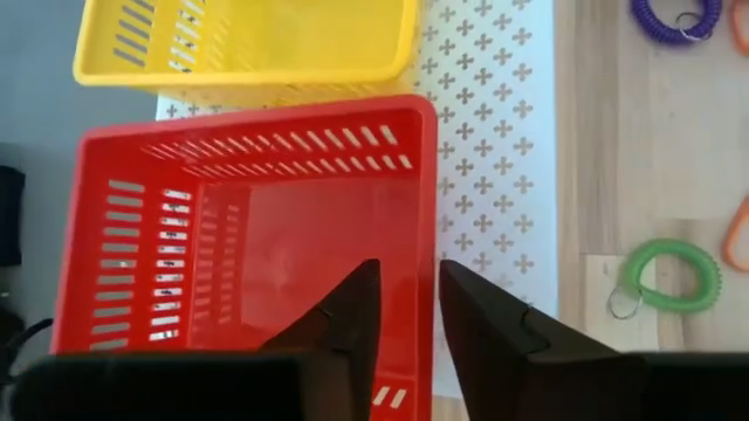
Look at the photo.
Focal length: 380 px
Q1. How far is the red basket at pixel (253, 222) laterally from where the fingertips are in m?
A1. Left: 0.075 m.

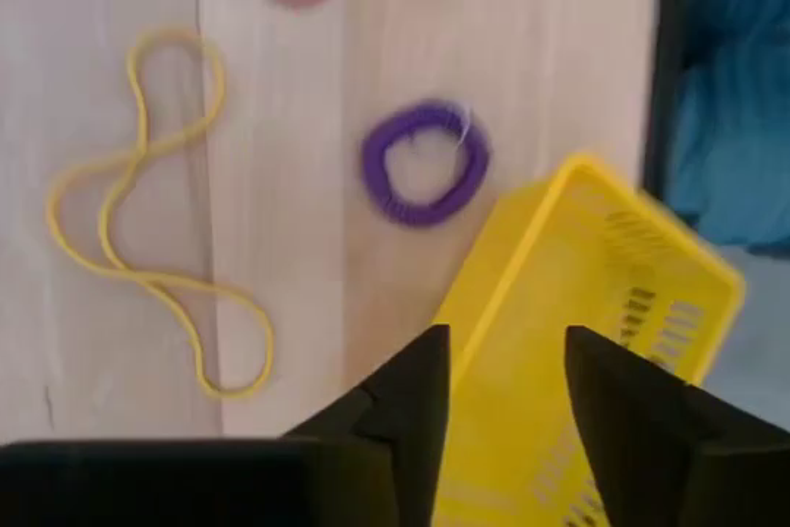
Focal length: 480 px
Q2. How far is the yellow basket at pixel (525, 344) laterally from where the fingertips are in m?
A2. Right: 0.018 m.

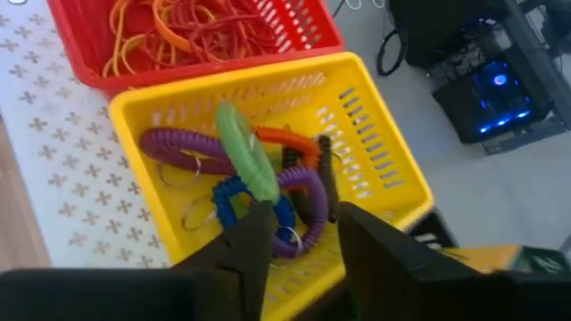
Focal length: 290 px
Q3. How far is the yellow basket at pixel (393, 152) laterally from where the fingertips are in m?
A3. Right: 0.062 m.

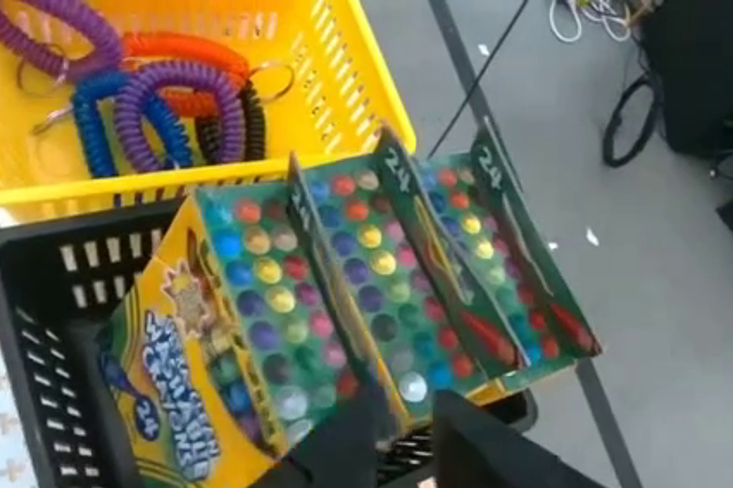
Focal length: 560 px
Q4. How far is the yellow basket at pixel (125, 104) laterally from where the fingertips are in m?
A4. Left: 0.095 m.

